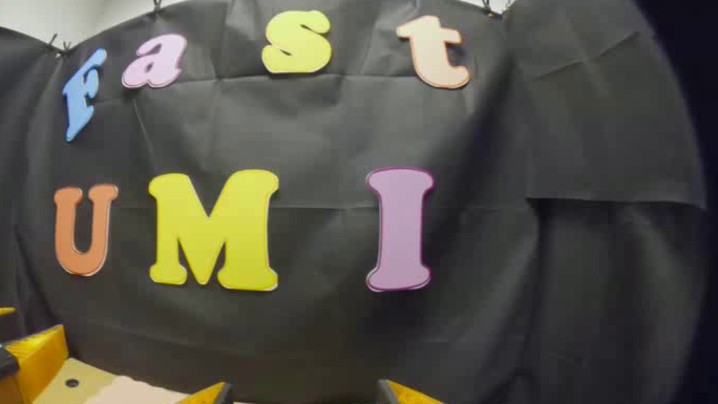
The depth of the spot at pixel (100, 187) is 0.810 m.
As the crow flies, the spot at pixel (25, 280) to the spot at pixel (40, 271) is 0.146 m.
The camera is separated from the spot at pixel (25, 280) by 0.795 m.
